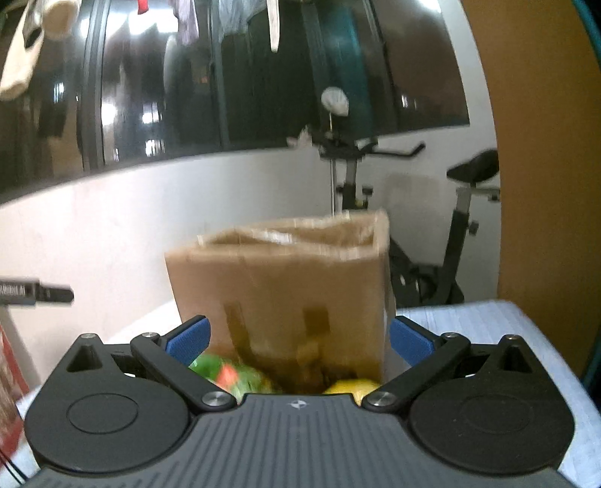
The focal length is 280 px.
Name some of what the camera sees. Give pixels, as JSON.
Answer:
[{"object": "wooden panel", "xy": [542, 187]}]

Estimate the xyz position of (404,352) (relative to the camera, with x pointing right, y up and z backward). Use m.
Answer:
(0.043, -0.045, -0.104)

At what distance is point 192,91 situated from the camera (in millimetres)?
1303

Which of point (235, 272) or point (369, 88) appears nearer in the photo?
point (235, 272)

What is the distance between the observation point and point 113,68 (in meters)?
1.021

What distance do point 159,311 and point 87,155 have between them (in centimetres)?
94.9

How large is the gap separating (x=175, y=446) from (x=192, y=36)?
1326mm

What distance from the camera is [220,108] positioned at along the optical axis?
139.2cm

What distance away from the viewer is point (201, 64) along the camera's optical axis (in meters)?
1.300

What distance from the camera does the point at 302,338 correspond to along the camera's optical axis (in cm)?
31.1

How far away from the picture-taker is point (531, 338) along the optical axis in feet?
1.104

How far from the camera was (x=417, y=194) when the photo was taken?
4.286ft

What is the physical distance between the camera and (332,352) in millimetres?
303

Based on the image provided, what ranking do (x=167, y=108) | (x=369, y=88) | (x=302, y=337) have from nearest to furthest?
1. (x=302, y=337)
2. (x=167, y=108)
3. (x=369, y=88)

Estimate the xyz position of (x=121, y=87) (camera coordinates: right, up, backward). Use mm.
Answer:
(-934, 826, -1075)

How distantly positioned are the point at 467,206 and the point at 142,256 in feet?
4.415

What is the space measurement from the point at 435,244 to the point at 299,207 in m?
0.776

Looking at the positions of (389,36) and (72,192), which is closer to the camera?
(72,192)
